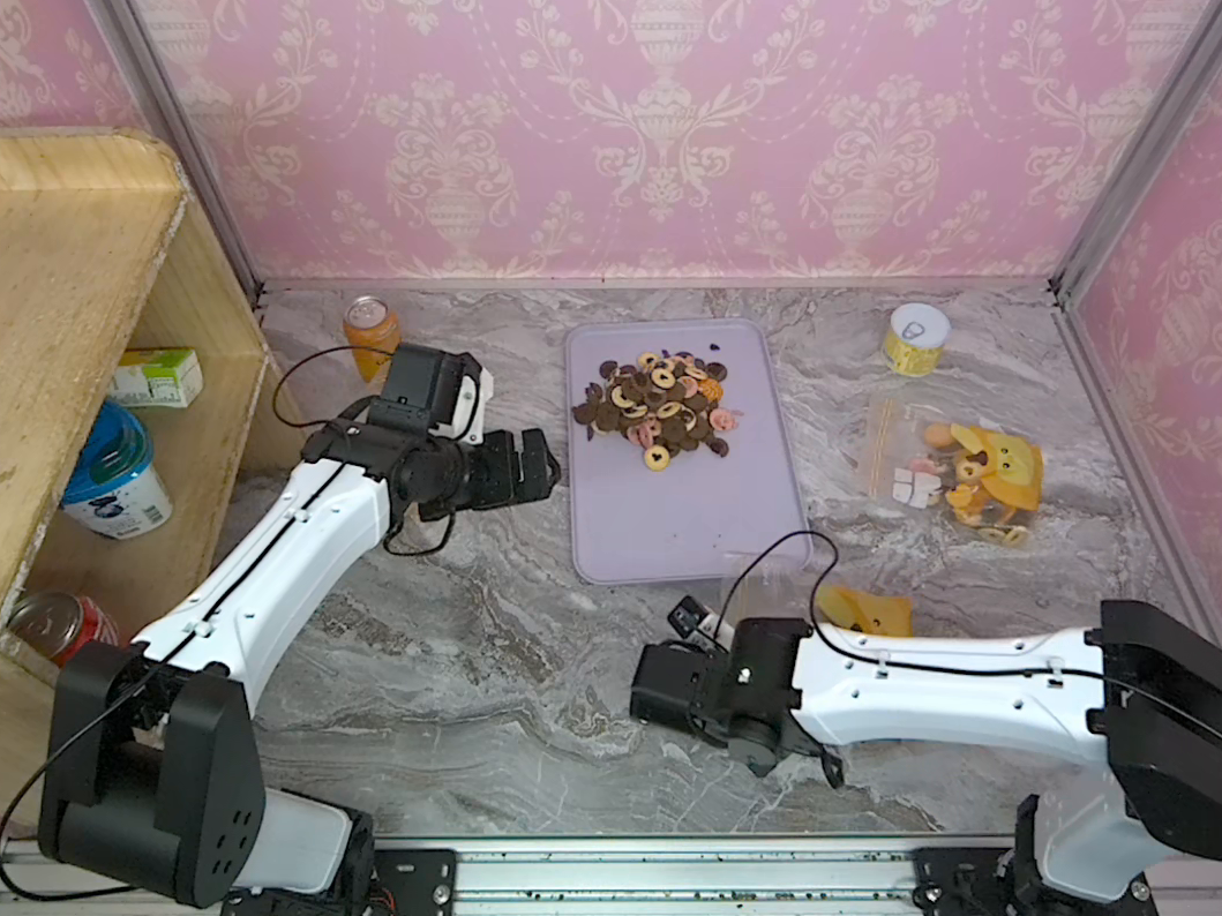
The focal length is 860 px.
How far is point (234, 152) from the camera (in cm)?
109.8
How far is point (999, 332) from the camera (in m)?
1.175
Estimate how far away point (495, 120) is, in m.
1.055
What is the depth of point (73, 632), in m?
0.575
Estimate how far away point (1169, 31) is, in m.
0.966
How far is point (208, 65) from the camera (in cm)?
100.0
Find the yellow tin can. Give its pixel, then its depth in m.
(915, 336), 1.099 m
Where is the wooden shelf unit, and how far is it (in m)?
(52, 380), 0.583 m
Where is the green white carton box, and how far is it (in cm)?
(165, 377), 79.1 cm
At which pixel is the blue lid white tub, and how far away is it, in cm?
(113, 492), 68.3 cm
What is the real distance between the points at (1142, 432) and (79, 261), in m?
1.192
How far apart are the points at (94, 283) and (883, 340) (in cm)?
90.1
